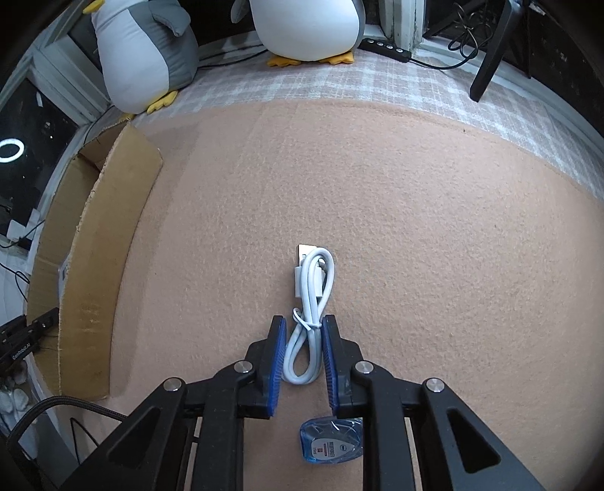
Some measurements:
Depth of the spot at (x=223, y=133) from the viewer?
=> I'd estimate 0.187 m.
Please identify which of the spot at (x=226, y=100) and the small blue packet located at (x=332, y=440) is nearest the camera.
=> Pretty sure it's the small blue packet located at (x=332, y=440).
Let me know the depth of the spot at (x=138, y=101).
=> It's 0.225 m away.
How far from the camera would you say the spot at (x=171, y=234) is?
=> Somewhere near 0.167 m.
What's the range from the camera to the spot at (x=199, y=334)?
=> Somewhere near 0.141 m.
